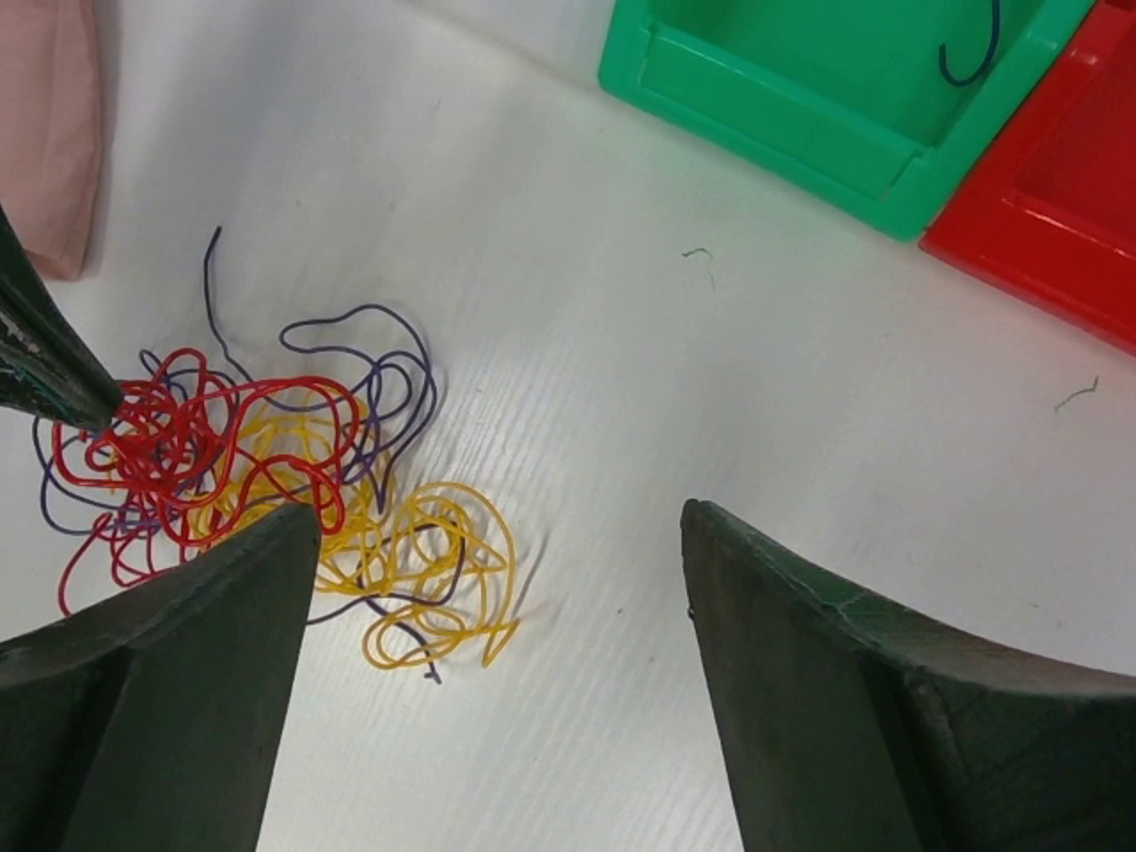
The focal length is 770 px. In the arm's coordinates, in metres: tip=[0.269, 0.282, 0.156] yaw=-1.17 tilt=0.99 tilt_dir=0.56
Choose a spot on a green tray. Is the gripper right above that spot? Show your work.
Green tray: at (812, 125)
Spot straight below the gripper: (591, 504)
Gap right in the picture ≈ 0.077 m
Gap up in the picture ≈ 0.120 m
Picture right, in the arm's axes = (cos(yaw), sin(yaw)) = (cos(-1.17), sin(-1.17)) = (0.390, -0.921)
Picture up, in the arm's axes = (-sin(yaw), cos(yaw)) = (0.921, 0.390)
Move = gap right · picture right + gap up · picture up = 0.077 · (0.390, -0.921) + 0.120 · (0.921, 0.390) = (0.141, -0.024) m
Goal = tip + move = (0.269, 0.282) + (0.141, -0.024) = (0.410, 0.258) m
Length of the move = √(0.141² + (-0.024)²) = 0.143 m
Lined up (within 0.02 m)? 0.143 ≥ 0.02, so no
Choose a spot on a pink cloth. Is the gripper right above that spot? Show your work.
Pink cloth: at (27, 39)
Spot straight below the gripper: (591, 504)
Gap right in the picture ≈ -0.254 m
Gap up in the picture ≈ 0.212 m
Picture right, in the arm's axes = (cos(yaw), sin(yaw)) = (cos(-1.17), sin(-1.17)) = (0.390, -0.921)
Picture up, in the arm's axes = (-sin(yaw), cos(yaw)) = (0.921, 0.390)
Move = gap right · picture right + gap up · picture up = -0.254 · (0.390, -0.921) + 0.212 · (0.921, 0.390) = (0.096, 0.317) m
Goal = tip + move = (0.269, 0.282) + (0.096, 0.317) = (0.365, 0.599) m
Length of the move = √(0.096² + 0.317²) = 0.331 m
Lined up (within 0.02 m)? 0.331 ≥ 0.02, so no
